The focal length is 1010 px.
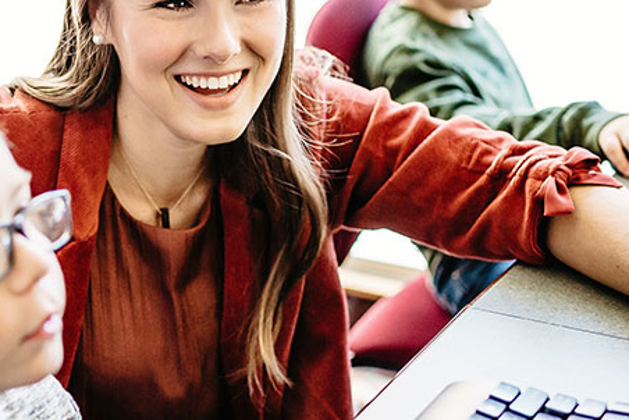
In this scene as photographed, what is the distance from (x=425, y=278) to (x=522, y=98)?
424 millimetres

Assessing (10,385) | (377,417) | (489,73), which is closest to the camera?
(10,385)

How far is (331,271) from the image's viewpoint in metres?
1.25

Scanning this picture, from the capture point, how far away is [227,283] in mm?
1150

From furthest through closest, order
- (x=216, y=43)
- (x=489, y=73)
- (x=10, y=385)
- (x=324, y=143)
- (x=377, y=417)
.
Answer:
(x=489, y=73) > (x=324, y=143) > (x=216, y=43) > (x=377, y=417) > (x=10, y=385)

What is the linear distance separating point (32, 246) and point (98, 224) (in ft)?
1.57

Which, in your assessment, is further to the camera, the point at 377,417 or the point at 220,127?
the point at 220,127

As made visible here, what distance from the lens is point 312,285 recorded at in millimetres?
1240

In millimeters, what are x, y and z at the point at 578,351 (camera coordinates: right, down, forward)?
(242, 131, 967)

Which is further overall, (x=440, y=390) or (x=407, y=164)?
(x=407, y=164)

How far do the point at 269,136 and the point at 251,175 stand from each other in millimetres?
50

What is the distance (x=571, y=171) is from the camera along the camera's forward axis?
1144 millimetres

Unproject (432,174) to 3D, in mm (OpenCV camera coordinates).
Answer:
(134, -40, 1191)

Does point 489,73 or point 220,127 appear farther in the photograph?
point 489,73

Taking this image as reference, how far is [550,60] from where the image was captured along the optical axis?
249 cm

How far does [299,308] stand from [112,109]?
328 mm

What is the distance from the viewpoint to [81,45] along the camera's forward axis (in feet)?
3.82

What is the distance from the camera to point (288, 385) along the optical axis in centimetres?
123

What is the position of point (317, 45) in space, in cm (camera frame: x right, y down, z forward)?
(0, -29, 181)

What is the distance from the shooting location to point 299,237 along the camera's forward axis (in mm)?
1169

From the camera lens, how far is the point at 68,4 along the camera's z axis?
1.17 metres

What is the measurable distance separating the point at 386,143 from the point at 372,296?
4.38ft

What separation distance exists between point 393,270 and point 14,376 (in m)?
2.08
